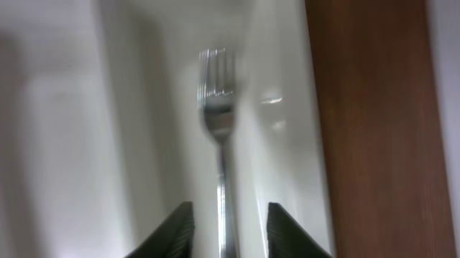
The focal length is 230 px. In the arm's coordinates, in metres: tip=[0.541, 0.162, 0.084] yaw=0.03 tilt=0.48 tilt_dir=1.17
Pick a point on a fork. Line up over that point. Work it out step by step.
Fork: pixel (216, 85)
Going straight down, the gripper lands at: (203, 173)
Gap right in the image: about 0.009 m
Gap up in the image: about 0.068 m
Image right, in the arm's axes = (cos(yaw), sin(yaw)) = (cos(0.03), sin(0.03)) = (1.000, 0.030)
Image up, in the arm's axes = (-sin(yaw), cos(yaw)) = (-0.030, 1.000)
Move = gap right * image right + gap up * image up = 0.009 * (1.000, 0.030) + 0.068 * (-0.030, 1.000) = (0.007, 0.068) m
New position = tip + move = (0.541, 0.162) + (0.007, 0.068) = (0.548, 0.230) m
Distance to move = sqrt(0.007^2 + 0.068^2) = 0.068 m
Lined up to begin with (within 0.02 m)? 0.068 >= 0.02, so no
